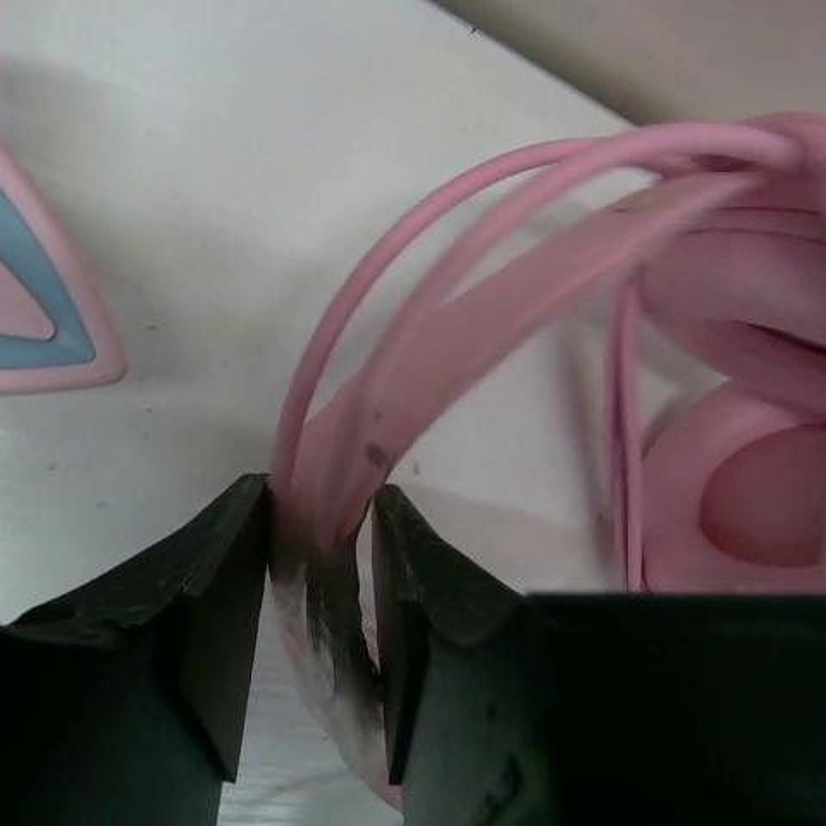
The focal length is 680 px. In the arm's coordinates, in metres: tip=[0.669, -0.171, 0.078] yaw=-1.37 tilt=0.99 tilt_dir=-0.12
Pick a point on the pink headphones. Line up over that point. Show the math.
Pink headphones: at (754, 253)
Where the gripper would land: (316, 494)
Gap right in the image ≈ 0.101 m
Gap up in the image ≈ 0.058 m
Image right, in the arm's axes = (cos(yaw), sin(yaw)) = (cos(-1.37), sin(-1.37)) = (0.199, -0.980)
Image up, in the arm's axes = (-sin(yaw), cos(yaw)) = (0.980, 0.199)
Move = gap right × image right + gap up × image up = 0.101 × (0.199, -0.980) + 0.058 × (0.980, 0.199) = (0.077, -0.087) m
New position = tip + move = (0.669, -0.171) + (0.077, -0.087) = (0.746, -0.258) m
Length of the move = √(0.077² + (-0.087)²) = 0.116 m
Lined up before moving (within 0.02 m)? 0.116 ≥ 0.02, so no
